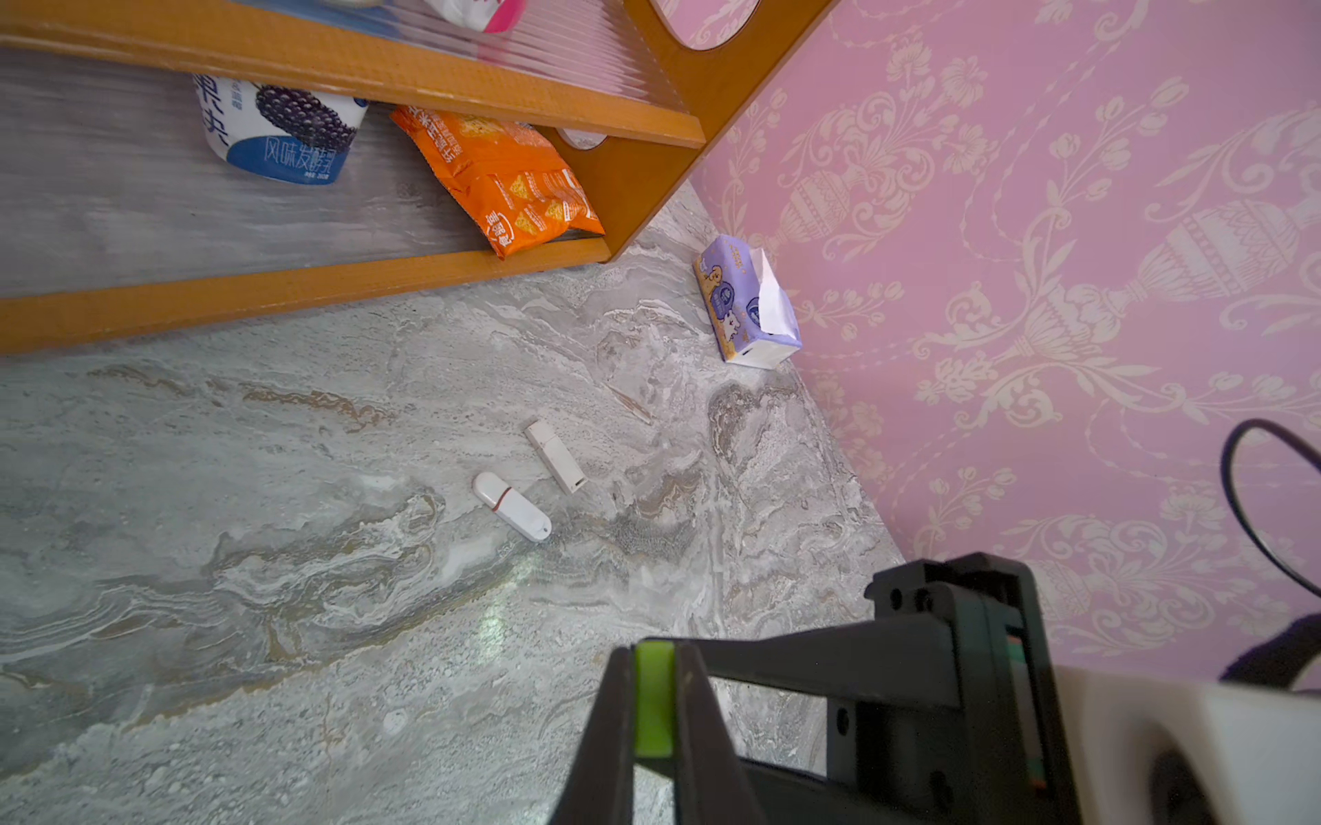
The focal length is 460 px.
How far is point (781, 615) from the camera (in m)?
0.432
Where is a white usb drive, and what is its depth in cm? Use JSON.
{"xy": [492, 491], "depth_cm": 29.8}
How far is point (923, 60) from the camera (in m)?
0.535
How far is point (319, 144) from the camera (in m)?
0.263
